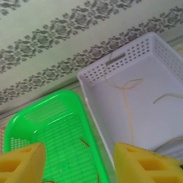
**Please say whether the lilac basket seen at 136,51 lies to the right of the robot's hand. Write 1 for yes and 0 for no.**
1

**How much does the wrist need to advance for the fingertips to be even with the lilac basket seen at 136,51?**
398 mm

